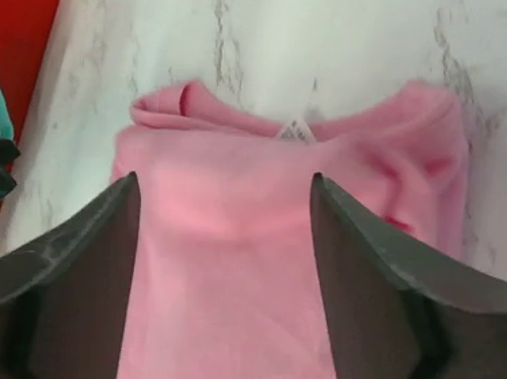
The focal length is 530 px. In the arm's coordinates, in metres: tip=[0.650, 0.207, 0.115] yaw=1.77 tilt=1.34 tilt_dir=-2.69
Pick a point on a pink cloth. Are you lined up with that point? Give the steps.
Pink cloth: pixel (225, 359)
Where the gripper would land if lowered straight down: (399, 226)
Error right in the picture ≈ -0.063 m
Error up in the picture ≈ -0.050 m
Picture right, in the arm's axes = (cos(yaw), sin(yaw)) = (cos(1.77), sin(1.77)) = (-0.198, 0.980)
Picture up, in the arm's axes = (-sin(yaw), cos(yaw)) = (-0.980, -0.198)
Move = error right * picture right + error up * picture up = -0.063 * (-0.198, 0.980) + (-0.050) * (-0.980, -0.198) = (0.061, -0.052) m
Goal = tip + move = (0.650, 0.207) + (0.061, -0.052) = (0.711, 0.155) m
Distance to move = sqrt(0.061^2 + (-0.052)^2) = 0.080 m
Lined up (within 0.02 m)? 0.080 >= 0.02, so no
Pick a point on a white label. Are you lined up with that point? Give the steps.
White label: pixel (297, 131)
Where the gripper would land if lowered straight down: (399, 226)
Error right in the picture ≈ -0.048 m
Error up in the picture ≈ 0.051 m
Picture right, in the arm's axes = (cos(yaw), sin(yaw)) = (cos(1.77), sin(1.77)) = (-0.198, 0.980)
Picture up, in the arm's axes = (-sin(yaw), cos(yaw)) = (-0.980, -0.198)
Move = error right * picture right + error up * picture up = -0.048 * (-0.198, 0.980) + 0.051 * (-0.980, -0.198) = (-0.040, -0.057) m
Goal = tip + move = (0.650, 0.207) + (-0.040, -0.057) = (0.610, 0.150) m
Distance to move = sqrt((-0.040)^2 + (-0.057)^2) = 0.070 m
Lined up (within 0.02 m)? 0.070 >= 0.02, so no
